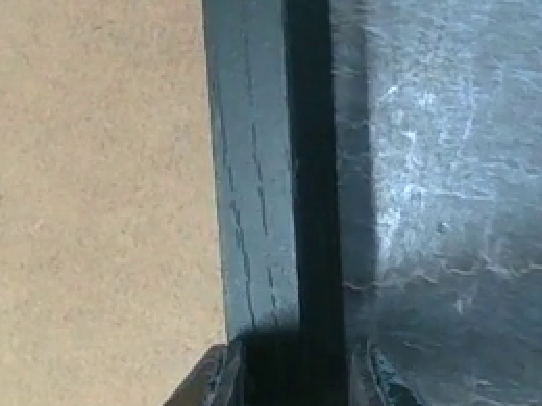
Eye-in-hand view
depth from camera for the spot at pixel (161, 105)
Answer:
around 15.9cm
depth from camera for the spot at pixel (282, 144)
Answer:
around 14.4cm
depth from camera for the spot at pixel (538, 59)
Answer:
around 13.2cm
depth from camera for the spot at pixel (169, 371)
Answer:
around 16.6cm
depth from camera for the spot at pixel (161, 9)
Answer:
around 15.7cm
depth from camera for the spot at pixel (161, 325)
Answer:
around 16.6cm
